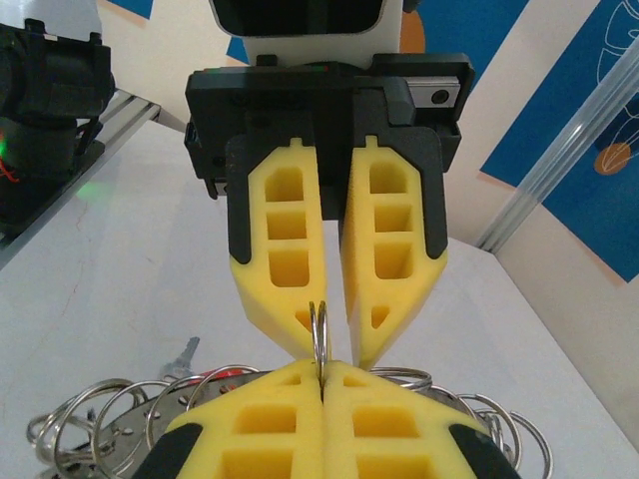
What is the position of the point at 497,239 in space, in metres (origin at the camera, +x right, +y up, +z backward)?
(0.394, 0.001, -0.854)

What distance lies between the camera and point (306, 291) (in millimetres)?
105

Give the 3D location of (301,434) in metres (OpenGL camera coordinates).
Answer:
(-0.003, -0.031, -0.061)

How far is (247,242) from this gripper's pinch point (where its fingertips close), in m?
0.041

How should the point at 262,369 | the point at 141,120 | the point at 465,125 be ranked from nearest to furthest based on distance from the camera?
the point at 262,369 → the point at 141,120 → the point at 465,125

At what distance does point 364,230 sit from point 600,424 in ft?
1.847

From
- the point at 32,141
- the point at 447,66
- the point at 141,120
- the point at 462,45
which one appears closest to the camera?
the point at 447,66

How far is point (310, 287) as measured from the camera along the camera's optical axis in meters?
0.105

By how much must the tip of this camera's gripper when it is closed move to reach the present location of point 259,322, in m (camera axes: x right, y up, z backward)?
(-0.018, 0.009, -0.020)

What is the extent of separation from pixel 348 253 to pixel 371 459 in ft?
0.236

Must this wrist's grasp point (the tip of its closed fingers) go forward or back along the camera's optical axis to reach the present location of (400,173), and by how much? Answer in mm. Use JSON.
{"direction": "forward", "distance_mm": 22}

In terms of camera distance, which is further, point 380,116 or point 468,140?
point 468,140

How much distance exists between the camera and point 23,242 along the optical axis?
0.330 m

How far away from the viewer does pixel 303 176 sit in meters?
0.113

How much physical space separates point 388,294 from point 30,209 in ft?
1.235

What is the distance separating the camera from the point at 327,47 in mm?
132

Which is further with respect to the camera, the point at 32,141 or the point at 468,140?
the point at 468,140

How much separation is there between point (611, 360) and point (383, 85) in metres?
0.646

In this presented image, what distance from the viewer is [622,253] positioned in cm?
60.7

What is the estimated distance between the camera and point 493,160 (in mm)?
772

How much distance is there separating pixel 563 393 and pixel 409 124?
543 millimetres

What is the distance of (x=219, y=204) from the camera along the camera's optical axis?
0.510 meters

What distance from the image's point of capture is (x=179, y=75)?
25.57 inches

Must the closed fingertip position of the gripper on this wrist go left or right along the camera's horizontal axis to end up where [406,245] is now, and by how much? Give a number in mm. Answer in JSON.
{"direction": "right", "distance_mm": 24}

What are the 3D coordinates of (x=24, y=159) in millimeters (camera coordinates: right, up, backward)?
(-279, 76, -369)

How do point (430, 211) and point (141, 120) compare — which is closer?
point (430, 211)

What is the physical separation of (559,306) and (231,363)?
604mm
